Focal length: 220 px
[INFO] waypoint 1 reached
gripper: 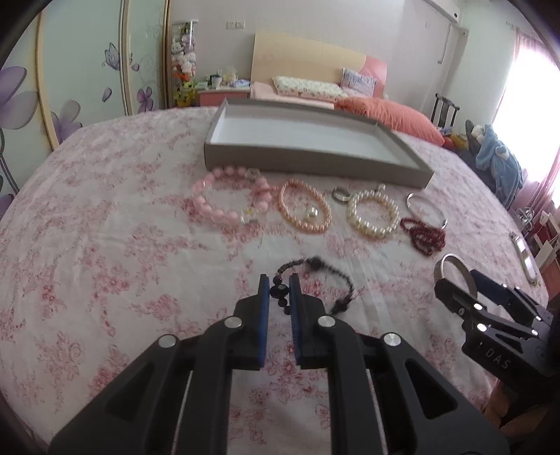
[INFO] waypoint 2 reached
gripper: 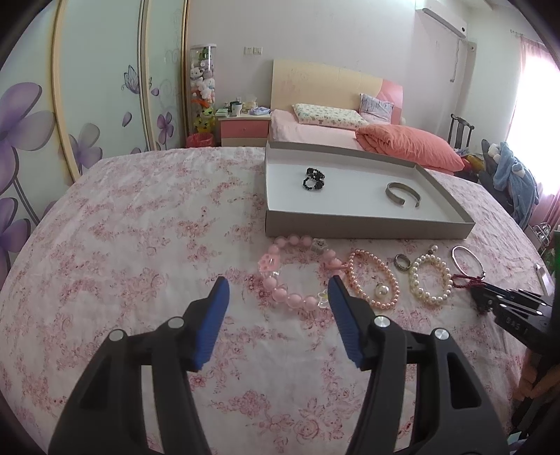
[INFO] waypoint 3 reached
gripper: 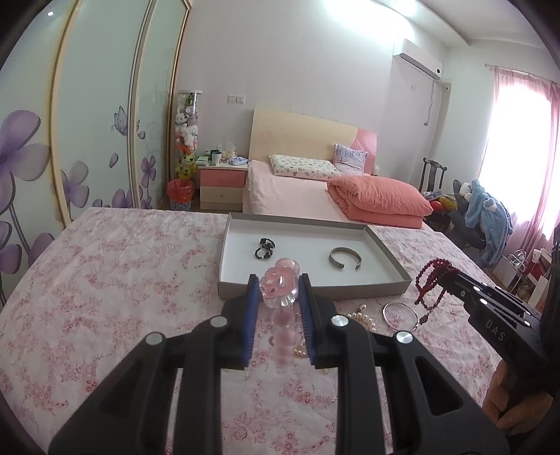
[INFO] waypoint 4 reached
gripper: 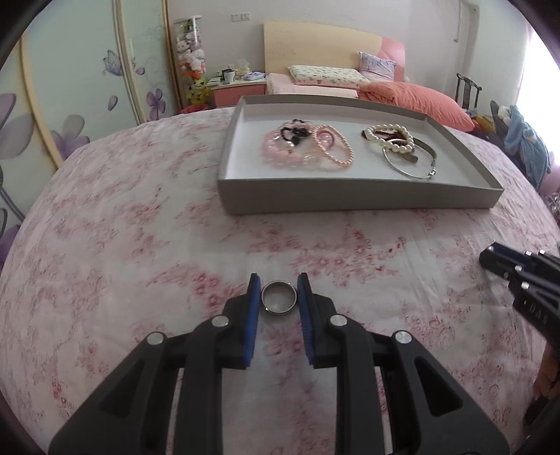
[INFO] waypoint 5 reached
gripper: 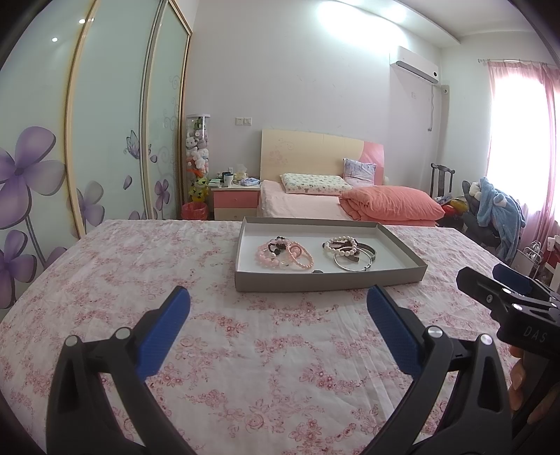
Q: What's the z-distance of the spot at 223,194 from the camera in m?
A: 1.994
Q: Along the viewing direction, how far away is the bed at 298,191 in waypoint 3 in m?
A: 1.604
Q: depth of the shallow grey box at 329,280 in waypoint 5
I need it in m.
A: 0.293
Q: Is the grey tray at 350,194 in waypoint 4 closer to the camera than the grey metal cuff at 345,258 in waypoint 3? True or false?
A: True
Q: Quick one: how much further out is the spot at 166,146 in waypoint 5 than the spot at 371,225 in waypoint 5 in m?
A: 1.176
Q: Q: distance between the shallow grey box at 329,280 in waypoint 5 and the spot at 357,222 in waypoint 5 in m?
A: 0.246
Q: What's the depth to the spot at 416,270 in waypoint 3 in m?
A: 0.410
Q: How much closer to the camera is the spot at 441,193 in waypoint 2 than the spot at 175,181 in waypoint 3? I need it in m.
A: 1.582
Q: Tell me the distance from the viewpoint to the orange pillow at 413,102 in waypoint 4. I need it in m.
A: 0.850
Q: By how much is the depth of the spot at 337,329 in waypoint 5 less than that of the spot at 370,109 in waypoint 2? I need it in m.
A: 1.600
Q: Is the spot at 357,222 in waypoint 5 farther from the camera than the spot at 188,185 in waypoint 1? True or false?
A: True
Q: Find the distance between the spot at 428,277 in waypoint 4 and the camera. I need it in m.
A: 0.128
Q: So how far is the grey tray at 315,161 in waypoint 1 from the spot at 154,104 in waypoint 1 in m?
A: 1.992
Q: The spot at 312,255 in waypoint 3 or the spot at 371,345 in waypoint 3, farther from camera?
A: spot at 312,255 in waypoint 3
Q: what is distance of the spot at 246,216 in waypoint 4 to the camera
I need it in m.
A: 0.164
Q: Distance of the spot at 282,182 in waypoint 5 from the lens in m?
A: 2.248
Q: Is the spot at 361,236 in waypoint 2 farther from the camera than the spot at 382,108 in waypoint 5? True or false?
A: False
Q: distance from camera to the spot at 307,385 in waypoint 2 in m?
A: 0.120
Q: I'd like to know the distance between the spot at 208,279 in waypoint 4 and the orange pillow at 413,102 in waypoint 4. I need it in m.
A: 1.280
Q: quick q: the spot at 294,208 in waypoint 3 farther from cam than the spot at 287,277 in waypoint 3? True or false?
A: True
